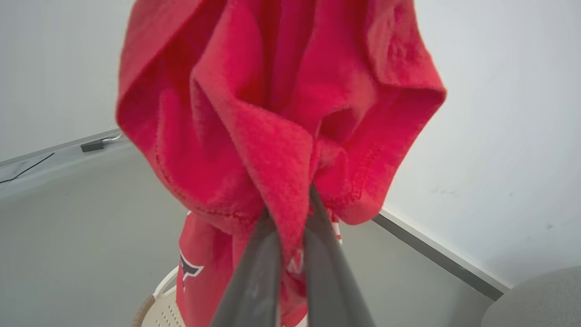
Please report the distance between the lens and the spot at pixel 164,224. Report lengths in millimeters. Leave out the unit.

679

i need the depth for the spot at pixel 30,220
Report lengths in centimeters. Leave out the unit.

61.2

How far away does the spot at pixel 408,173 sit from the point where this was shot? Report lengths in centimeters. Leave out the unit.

60.3

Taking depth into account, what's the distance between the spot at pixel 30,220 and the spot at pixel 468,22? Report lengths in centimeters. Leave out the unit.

106.2

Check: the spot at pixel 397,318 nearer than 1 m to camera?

Yes.

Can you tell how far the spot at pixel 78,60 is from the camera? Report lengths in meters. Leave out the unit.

0.609

